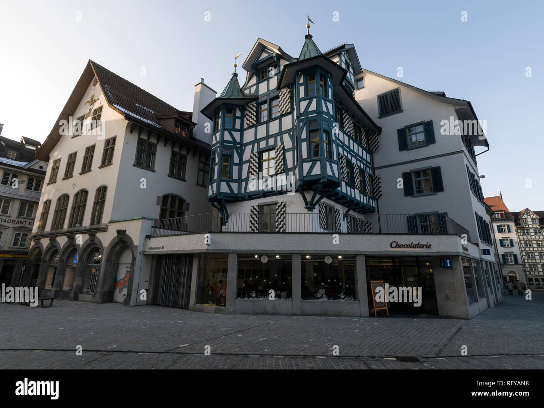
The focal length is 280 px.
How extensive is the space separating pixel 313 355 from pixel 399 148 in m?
19.5

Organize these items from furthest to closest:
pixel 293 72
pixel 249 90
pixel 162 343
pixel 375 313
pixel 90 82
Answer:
1. pixel 90 82
2. pixel 249 90
3. pixel 293 72
4. pixel 375 313
5. pixel 162 343

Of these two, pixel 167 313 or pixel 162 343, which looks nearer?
pixel 162 343

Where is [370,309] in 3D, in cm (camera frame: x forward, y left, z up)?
(1392, -487, -518)

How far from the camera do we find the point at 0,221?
30304 mm

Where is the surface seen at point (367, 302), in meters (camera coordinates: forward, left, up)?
(13.53, -4.59, -4.69)

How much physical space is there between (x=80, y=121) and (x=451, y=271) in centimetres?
3210

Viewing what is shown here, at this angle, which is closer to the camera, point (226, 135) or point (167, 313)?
point (167, 313)

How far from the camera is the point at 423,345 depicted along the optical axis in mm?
8091

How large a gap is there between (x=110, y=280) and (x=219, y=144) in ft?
38.0

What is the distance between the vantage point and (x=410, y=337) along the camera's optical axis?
908 cm

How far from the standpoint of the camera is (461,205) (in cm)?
1897

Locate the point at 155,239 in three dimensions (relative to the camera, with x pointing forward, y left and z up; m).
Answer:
(17.51, 7.23, -2.17)

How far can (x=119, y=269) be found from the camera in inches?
739

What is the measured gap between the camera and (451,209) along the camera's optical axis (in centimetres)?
1929

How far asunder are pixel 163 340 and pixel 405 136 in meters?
21.6

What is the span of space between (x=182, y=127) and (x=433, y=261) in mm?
21939

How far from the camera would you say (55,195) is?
25.6 m

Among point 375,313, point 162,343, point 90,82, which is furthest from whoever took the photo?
point 90,82

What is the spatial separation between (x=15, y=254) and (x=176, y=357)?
3526 cm

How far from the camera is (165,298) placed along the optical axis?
16646 mm

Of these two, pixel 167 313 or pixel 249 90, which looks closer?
pixel 167 313

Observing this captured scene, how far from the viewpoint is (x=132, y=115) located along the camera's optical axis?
21711mm
